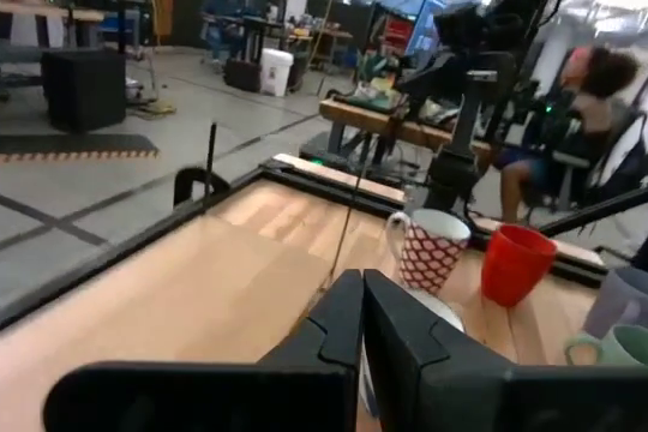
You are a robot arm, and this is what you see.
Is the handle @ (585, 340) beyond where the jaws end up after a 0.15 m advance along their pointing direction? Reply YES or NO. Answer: YES
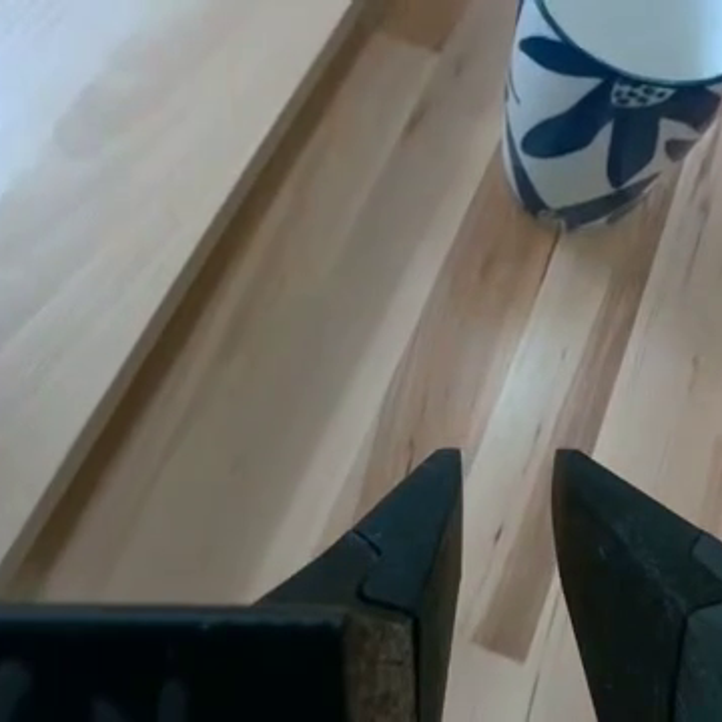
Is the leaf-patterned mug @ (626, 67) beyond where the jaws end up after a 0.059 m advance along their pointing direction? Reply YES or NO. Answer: YES
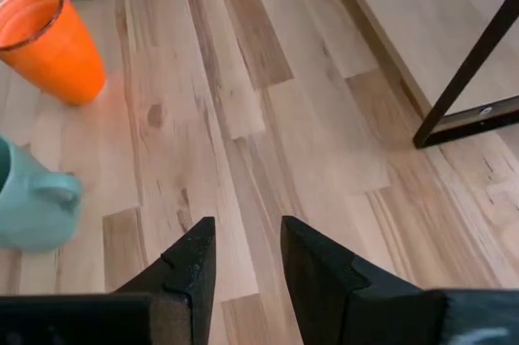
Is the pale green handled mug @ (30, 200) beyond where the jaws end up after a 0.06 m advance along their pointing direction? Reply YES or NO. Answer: YES
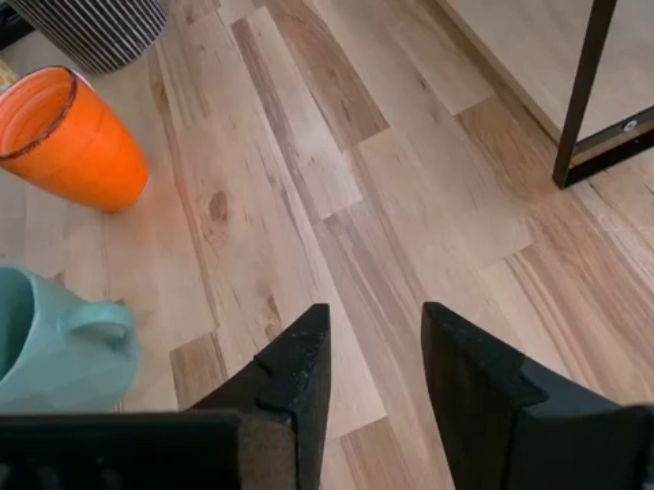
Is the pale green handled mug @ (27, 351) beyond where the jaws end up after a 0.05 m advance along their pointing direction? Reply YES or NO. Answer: YES
